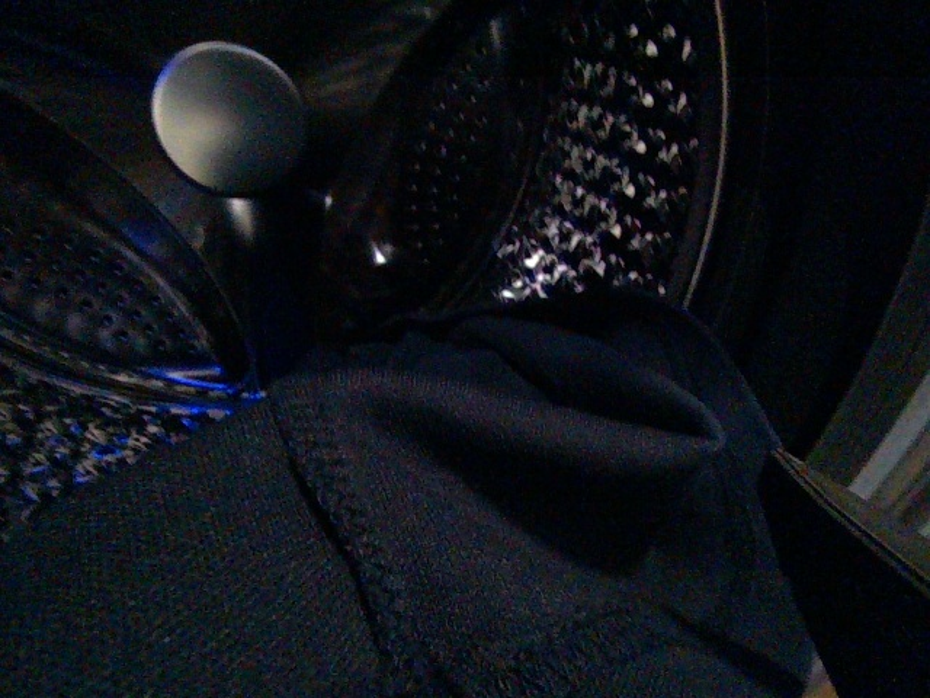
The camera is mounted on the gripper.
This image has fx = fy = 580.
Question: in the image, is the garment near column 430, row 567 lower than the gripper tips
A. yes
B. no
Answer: A. yes

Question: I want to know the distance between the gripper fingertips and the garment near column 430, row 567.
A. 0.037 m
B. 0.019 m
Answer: A. 0.037 m

